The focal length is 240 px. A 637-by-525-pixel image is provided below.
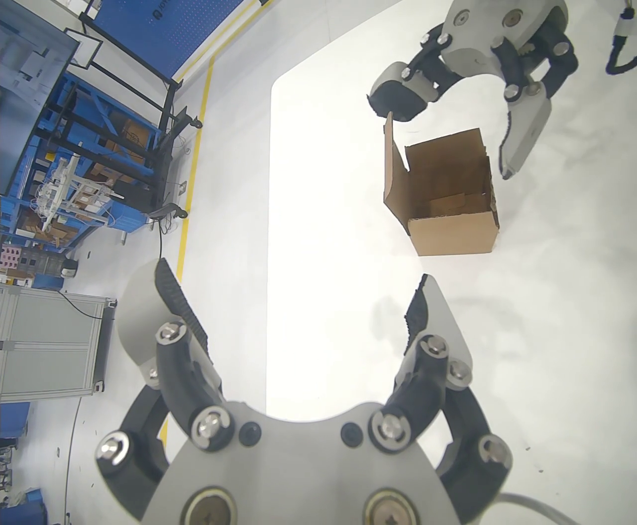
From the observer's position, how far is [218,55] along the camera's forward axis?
252.1cm

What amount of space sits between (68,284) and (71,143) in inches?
150.04

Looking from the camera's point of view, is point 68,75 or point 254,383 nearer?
point 254,383

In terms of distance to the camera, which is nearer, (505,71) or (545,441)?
(505,71)

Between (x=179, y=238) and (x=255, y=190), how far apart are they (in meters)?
0.91

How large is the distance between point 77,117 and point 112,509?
3226 millimetres

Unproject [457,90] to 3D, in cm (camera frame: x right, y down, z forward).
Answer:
(23.5, -27.1, 34.5)

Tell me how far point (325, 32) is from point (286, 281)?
198.5 centimetres

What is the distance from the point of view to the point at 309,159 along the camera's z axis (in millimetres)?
475

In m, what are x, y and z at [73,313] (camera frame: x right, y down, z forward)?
(-2.293, 0.462, 2.228)

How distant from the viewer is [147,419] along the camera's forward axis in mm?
74

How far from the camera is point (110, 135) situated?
6.457 feet

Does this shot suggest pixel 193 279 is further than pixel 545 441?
Yes

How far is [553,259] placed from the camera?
9.65 inches

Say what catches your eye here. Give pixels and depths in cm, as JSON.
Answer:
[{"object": "carton", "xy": [447, 234], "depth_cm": 24.3}, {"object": "grey cabinet", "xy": [50, 342], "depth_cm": 201.4}]

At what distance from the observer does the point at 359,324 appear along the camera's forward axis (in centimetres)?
34.4

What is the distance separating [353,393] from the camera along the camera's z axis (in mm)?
323

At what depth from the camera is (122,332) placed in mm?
75
